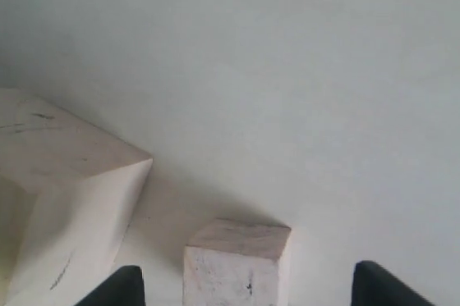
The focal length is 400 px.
**After mirroring the image horizontally, which of the two has the larger x coordinate, the large pale wooden cube at <62, 182> or the small pale wooden cube at <236, 262>?**
The large pale wooden cube

**Camera's view: is rightward or leftward the way to push the small pale wooden cube at <236, 262> so it ends up touching the large pale wooden cube at <62, 182>?**
Leftward

